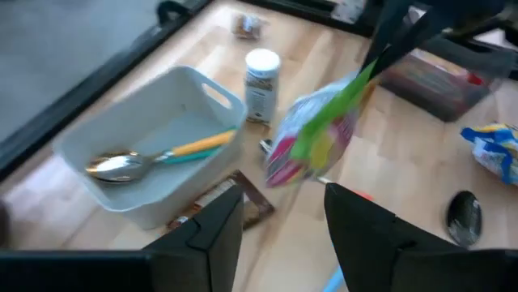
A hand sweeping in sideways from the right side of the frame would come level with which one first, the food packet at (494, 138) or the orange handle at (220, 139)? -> the food packet
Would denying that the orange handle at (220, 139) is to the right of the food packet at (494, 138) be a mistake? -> no
